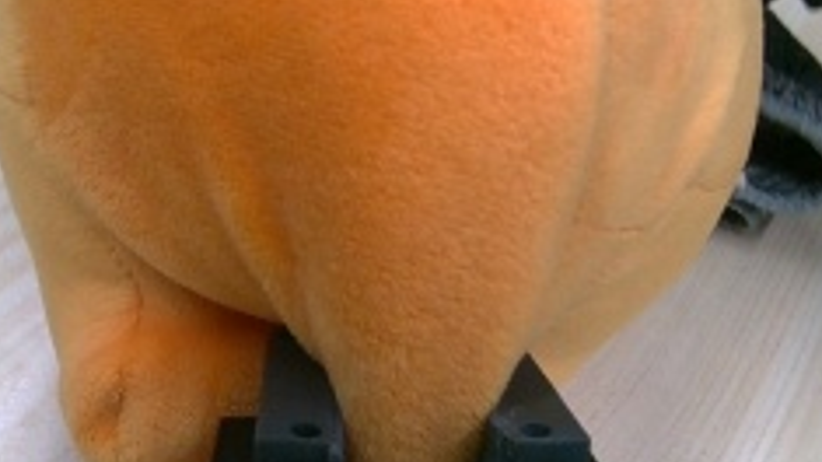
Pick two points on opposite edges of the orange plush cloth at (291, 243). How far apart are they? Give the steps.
Actual size ≈ 9.1 cm
Opposite edges: (29, 243), (701, 243)
Size in the image = 701 - 29 = 672 px
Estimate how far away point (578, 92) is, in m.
0.07
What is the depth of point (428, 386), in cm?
8.2
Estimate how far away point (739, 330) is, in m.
0.20
